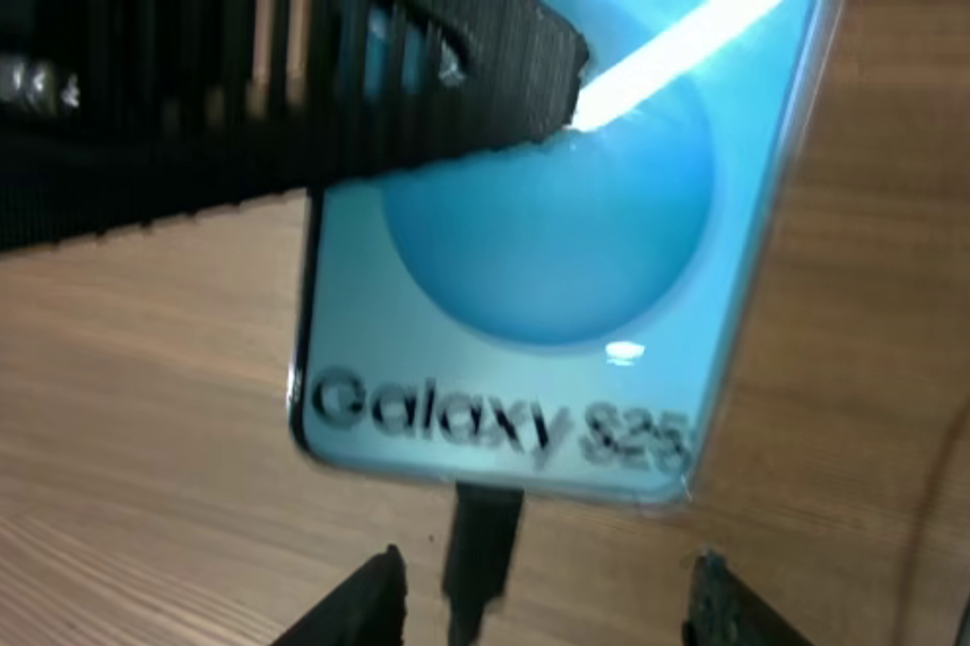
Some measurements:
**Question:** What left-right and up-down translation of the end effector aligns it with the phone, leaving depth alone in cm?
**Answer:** left 0.3 centimetres and up 4.0 centimetres

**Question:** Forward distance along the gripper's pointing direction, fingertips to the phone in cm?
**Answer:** 2.6 centimetres

